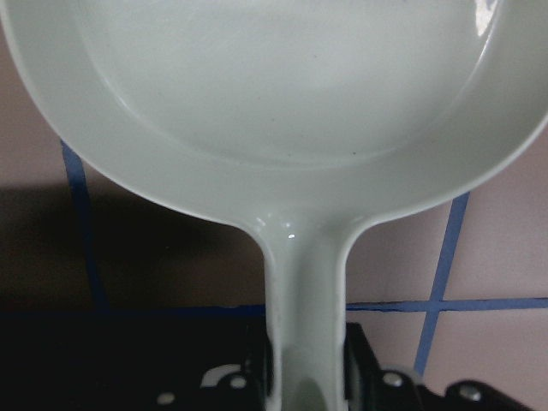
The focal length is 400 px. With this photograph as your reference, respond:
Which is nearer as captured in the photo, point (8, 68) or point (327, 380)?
point (327, 380)

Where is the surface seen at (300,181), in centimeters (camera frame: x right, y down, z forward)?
(1.2, -1.1, 18.3)

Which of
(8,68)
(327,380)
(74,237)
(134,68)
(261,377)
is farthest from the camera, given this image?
(74,237)

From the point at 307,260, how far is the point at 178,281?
0.477 feet

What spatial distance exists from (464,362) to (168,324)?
23.3 centimetres

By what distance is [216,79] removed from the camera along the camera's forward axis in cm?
19.2

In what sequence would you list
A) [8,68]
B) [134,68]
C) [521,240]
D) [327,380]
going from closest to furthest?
1. [327,380]
2. [134,68]
3. [8,68]
4. [521,240]

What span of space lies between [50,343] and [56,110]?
206 mm

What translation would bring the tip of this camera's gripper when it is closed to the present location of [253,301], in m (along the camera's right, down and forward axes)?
(-0.027, 0.010, 0.119)

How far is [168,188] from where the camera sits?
0.15 meters

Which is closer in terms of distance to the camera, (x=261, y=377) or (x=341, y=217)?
(x=261, y=377)

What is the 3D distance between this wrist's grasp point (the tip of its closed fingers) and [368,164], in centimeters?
9.0

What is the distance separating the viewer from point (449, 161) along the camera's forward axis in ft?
0.54

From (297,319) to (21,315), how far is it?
224 mm

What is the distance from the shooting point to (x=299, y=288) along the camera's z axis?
0.489ft

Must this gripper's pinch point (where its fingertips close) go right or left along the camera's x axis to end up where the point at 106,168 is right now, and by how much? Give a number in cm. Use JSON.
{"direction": "left", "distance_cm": 7.1}

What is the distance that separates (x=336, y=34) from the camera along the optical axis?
189mm

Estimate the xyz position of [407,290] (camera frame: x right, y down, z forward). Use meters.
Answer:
(0.094, 0.061, 0.284)

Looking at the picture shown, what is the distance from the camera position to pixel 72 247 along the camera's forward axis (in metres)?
0.25

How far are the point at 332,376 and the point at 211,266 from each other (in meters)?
0.14

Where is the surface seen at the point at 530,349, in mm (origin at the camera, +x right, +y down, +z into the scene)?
(203, 115, 315)

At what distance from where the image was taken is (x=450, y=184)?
0.15 meters

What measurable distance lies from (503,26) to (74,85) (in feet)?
0.61

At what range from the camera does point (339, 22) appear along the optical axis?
187 millimetres

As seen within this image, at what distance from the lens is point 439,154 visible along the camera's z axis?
17.4cm

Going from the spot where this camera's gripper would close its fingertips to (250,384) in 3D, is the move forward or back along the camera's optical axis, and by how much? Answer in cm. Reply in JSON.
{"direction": "back", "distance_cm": 4.8}
